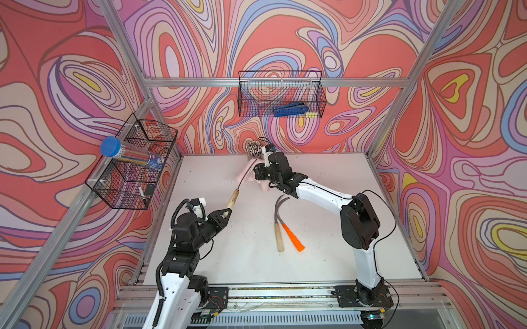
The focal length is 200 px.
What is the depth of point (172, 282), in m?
0.503
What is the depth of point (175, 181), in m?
1.104
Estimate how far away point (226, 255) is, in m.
0.893
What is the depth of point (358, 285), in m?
0.674
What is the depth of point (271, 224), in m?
0.944
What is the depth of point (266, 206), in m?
0.999
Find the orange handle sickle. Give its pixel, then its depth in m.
(294, 238), 0.886 m
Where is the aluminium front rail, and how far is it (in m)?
(436, 294), 0.768 m
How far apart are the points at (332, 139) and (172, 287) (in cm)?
105.1
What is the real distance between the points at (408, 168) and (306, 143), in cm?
52.7
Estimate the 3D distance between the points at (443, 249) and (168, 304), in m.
0.937
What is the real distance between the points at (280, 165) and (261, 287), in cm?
48.3
